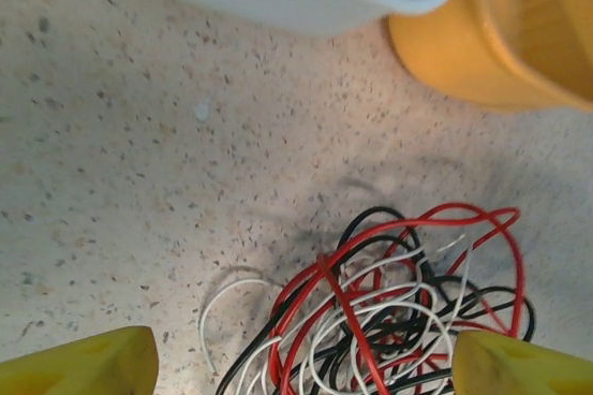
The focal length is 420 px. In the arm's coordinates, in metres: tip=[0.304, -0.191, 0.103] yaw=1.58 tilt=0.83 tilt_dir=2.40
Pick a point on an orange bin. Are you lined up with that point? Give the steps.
Orange bin: pixel (523, 37)
Going straight down, the gripper lands at: (170, 301)
Offset right in the image ≈ 0.255 m
Offset up in the image ≈ 0.177 m
Image right, in the arm's axes = (cos(yaw), sin(yaw)) = (cos(1.58), sin(1.58)) = (-0.009, 1.000)
Image up, in the arm's axes = (-sin(yaw), cos(yaw)) = (-1.000, -0.009)
Move = offset right * image right + offset up * image up = 0.255 * (-0.009, 1.000) + 0.177 * (-1.000, -0.009) = (-0.179, 0.253) m
Target = tip + move = (0.304, -0.191) + (-0.179, 0.253) = (0.125, 0.062) m
Length of the move = sqrt((-0.179)^2 + 0.253^2) = 0.310 m
Lined up (within 0.02 m)? 0.310 >= 0.02, so no
